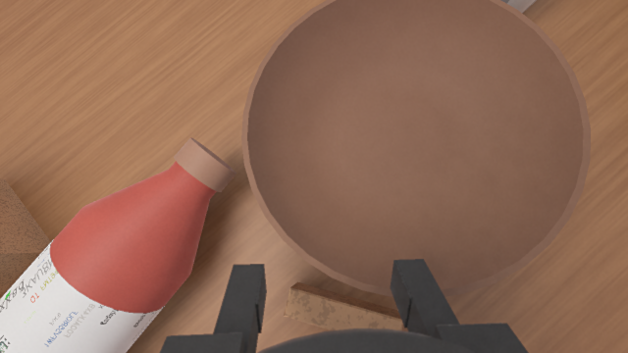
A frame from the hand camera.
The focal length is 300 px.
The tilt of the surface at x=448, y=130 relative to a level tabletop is 1 degree.
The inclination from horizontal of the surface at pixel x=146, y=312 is 80 degrees.
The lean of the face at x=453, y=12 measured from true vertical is 33 degrees.
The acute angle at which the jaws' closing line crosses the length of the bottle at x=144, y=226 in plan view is 49 degrees.
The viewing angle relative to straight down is 14 degrees.
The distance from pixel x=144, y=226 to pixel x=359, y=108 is 13 cm.
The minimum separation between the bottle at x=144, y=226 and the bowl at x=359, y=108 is 1 cm.
